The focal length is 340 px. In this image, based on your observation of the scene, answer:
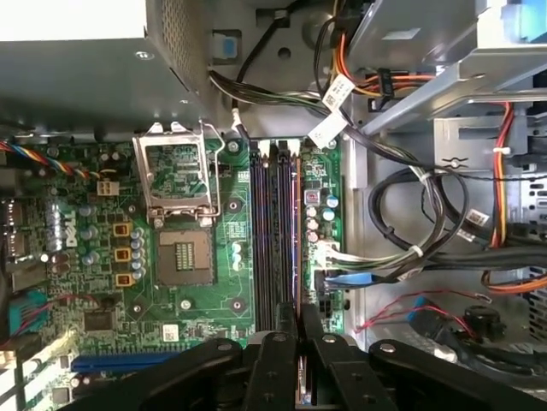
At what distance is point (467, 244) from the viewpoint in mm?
266

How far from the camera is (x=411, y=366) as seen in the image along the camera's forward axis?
0.10 m

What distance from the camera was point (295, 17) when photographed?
25.4 cm

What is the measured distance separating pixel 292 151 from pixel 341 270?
90 mm

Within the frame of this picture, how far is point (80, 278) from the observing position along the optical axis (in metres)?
0.25

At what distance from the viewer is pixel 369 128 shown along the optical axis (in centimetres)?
21.7

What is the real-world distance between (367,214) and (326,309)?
8.0 centimetres

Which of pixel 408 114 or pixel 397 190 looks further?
pixel 397 190

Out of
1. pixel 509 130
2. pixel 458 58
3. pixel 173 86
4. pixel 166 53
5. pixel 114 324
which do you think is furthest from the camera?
pixel 114 324

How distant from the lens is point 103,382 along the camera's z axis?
251 mm

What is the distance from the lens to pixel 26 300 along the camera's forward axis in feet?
0.77

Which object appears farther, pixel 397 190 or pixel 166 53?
pixel 397 190

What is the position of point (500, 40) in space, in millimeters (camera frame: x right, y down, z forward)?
(73, -54, 107)

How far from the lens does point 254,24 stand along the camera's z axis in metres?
0.25

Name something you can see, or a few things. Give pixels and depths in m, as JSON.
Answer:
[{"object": "bare CPU socket", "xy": [183, 258], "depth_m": 0.250}]

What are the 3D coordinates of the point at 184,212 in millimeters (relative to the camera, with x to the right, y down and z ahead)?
(-65, 3, 243)

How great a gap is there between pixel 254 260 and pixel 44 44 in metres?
0.18

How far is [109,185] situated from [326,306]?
18.2 centimetres
